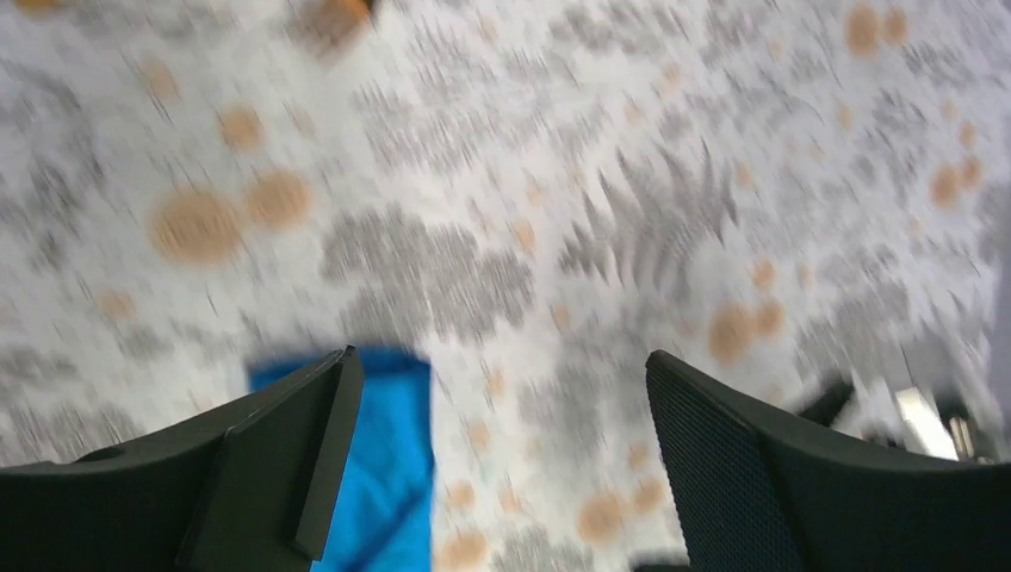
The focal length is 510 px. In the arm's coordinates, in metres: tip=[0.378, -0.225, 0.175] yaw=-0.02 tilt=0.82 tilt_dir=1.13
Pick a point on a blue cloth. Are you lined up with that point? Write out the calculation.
Blue cloth: at (380, 524)
Spot straight below the gripper: (391, 288)
Error right in the picture ≈ -0.013 m
Error up in the picture ≈ -0.133 m
Picture right, in the arm's axes = (cos(yaw), sin(yaw)) = (cos(-0.02), sin(-0.02)) = (1.000, -0.020)
Picture up, in the arm's axes = (-sin(yaw), cos(yaw)) = (0.020, 1.000)
Move = error right × picture right + error up × picture up = -0.013 × (1.000, -0.020) + (-0.133) × (0.020, 1.000) = (-0.016, -0.133) m
Goal = tip + move = (0.378, -0.225) + (-0.016, -0.133) = (0.362, -0.358) m
Distance to move = √((-0.016)² + (-0.133)²) = 0.134 m
Lined up (within 0.02 m)? 0.134 ≥ 0.02, so no
